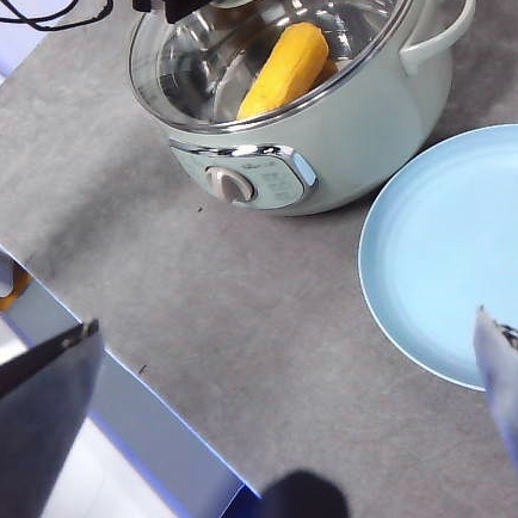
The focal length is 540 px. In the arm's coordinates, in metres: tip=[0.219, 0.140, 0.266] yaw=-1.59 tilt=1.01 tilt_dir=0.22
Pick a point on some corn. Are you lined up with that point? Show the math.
Corn: pixel (282, 71)
Spot straight below the gripper: (433, 493)
Offset right in the image: about -0.069 m
Offset up in the image: about 0.306 m
Image right, in the arm's axes = (cos(yaw), sin(yaw)) = (cos(-1.59), sin(-1.59)) = (-0.019, -1.000)
Image up, in the arm's axes = (-sin(yaw), cos(yaw)) = (1.000, -0.019)
Move = offset right * image right + offset up * image up = -0.069 * (-0.019, -1.000) + 0.306 * (1.000, -0.019) = (0.307, 0.063) m
New position = tip + move = (0.219, 0.140) + (0.307, 0.063) = (0.526, 0.203) m
Length of the move = sqrt(0.307^2 + 0.063^2) = 0.313 m
Lined up (within 0.02 m)? 0.313 >= 0.02, so no
